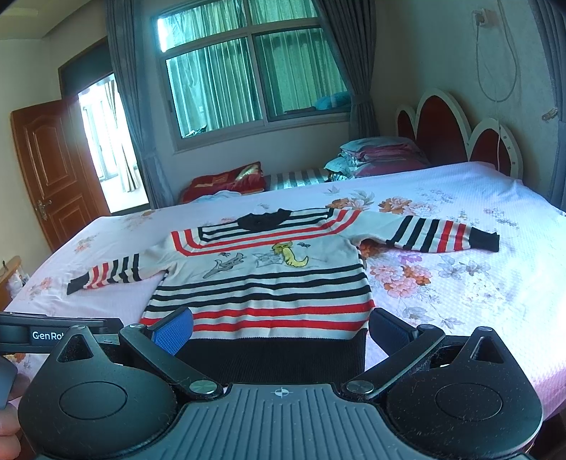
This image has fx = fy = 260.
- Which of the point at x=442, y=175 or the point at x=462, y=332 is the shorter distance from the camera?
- The point at x=462, y=332.
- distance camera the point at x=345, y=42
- 1.78 m.
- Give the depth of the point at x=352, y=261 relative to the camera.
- 0.52 m.
